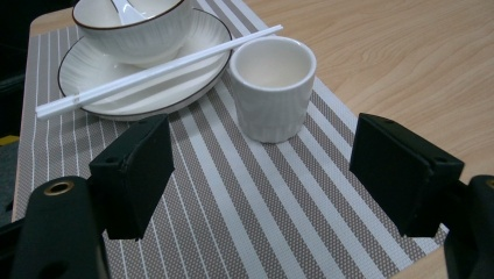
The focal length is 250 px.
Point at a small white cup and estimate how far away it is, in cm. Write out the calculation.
Location: (273, 63)
Opposite edges: (273, 36), (273, 142)
Span in pixels = 142 - 36 = 106 px
Real span ≈ 8.8 cm
Distance = focal length · real span / span in pixels = 250 · 8.8 / 106 = 20.8 cm
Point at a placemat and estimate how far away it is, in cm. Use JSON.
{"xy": [268, 213], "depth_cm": 19.2}
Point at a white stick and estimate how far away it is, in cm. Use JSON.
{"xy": [50, 109], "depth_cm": 21.5}
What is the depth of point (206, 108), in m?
0.259
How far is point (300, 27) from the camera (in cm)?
33.4
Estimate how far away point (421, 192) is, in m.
0.074
